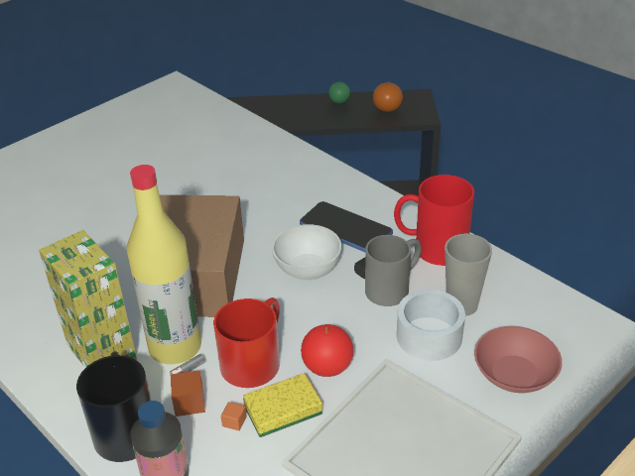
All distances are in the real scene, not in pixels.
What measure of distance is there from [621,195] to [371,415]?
218.3cm

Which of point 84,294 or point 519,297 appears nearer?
point 84,294

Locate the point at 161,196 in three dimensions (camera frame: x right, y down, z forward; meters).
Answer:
(-0.244, -0.064, 1.358)

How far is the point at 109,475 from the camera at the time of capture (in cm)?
107.0

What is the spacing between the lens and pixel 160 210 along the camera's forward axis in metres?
1.078

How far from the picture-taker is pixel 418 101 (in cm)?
234.2

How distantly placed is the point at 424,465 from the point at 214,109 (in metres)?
0.921

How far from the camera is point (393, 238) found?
4.212ft

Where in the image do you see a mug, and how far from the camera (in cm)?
(439,217), 129.8 cm

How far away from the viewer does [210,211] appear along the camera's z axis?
1.325 m

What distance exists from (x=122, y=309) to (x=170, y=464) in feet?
0.766

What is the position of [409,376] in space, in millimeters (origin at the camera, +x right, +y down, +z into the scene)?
(124, 186, 1168)

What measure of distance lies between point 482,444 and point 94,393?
49.2cm

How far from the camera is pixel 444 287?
131.7 cm

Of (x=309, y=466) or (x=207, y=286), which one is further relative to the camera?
(x=207, y=286)

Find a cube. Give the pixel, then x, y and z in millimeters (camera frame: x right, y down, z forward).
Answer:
[233,416], at (-107, 227, 1106)

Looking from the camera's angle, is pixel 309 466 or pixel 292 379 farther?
pixel 292 379

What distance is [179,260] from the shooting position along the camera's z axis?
1109 mm

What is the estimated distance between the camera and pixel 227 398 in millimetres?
1160
